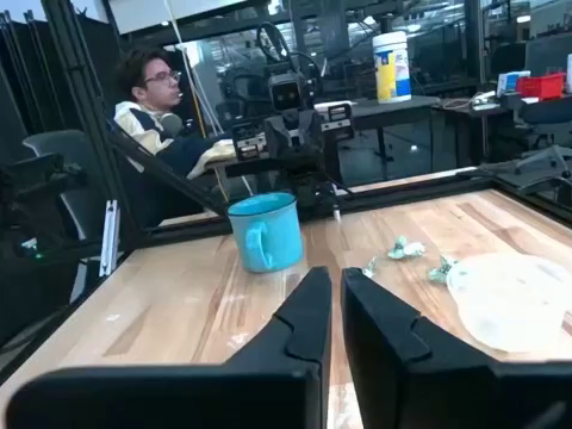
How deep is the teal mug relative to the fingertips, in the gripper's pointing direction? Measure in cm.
I'd say 40 centimetres.
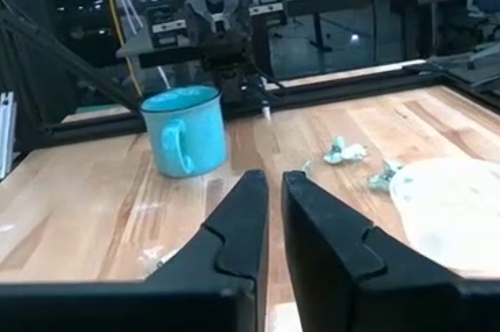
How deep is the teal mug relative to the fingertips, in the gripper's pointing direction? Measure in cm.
I'd say 40 centimetres.
